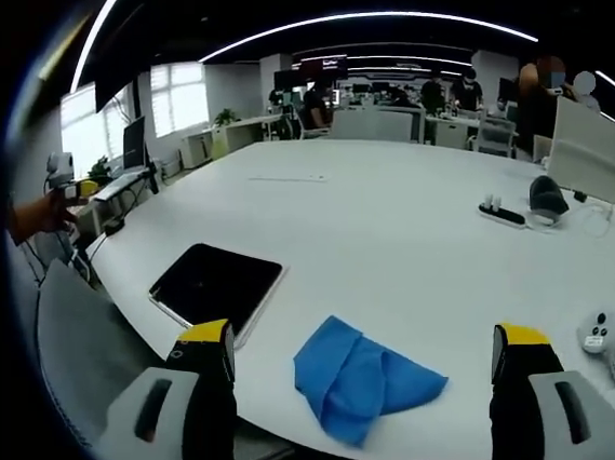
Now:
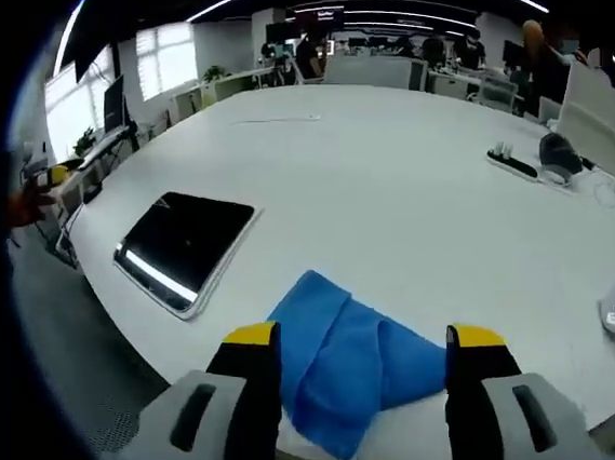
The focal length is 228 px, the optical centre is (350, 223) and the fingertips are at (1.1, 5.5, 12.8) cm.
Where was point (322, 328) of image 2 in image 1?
[341, 356]
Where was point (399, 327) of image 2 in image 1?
[397, 356]
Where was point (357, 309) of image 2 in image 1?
[367, 343]
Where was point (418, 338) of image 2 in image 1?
[413, 364]
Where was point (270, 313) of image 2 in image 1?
[302, 347]
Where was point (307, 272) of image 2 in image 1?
[329, 317]
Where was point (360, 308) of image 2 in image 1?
[369, 342]
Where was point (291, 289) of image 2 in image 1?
[317, 330]
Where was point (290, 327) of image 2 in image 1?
[317, 356]
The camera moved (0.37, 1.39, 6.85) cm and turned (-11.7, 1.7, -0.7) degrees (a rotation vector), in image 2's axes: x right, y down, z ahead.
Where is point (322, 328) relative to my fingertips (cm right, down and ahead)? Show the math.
Same point in image 1: (341, 356)
Lens distortion: too large to triangulate
Depth by eye ≈ 14.9 cm
Right of the camera ≈ -2.0 cm
Down from the camera ≈ 7.5 cm
From the fingertips = (right, down, depth) − fingertips = (-2.0, 7.5, 14.9) − (1.1, 5.5, 12.8) = (-3.1, 2.0, 2.1) cm
Between the fingers? no
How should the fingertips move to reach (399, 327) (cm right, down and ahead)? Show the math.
Same point in image 1: (397, 356)
Lens distortion: too large to triangulate
Depth by eye ≈ 15.1 cm
Right of the camera ≈ 3.6 cm
Down from the camera ≈ 7.6 cm
From the fingertips = (right, down, depth) − fingertips = (3.6, 7.6, 15.1) − (1.1, 5.5, 12.8) = (2.5, 2.1, 2.3) cm
Between the fingers? no
